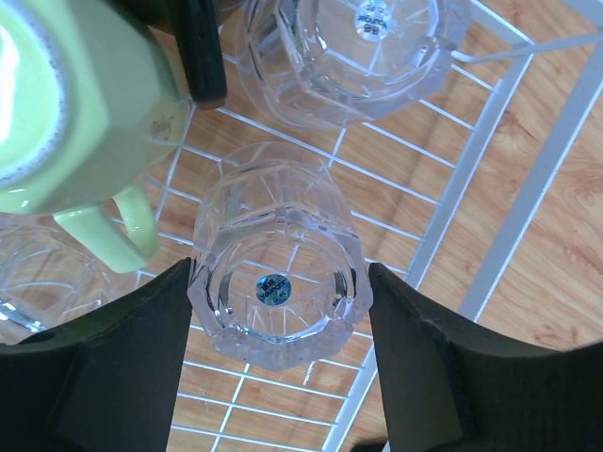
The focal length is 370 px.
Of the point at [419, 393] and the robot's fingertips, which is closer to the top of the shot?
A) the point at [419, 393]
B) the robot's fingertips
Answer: B) the robot's fingertips
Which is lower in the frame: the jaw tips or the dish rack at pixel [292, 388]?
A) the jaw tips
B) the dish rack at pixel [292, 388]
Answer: B) the dish rack at pixel [292, 388]
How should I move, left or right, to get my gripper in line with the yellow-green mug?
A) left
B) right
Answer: A) left
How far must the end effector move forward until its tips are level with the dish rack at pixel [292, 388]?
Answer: 0.6 inches
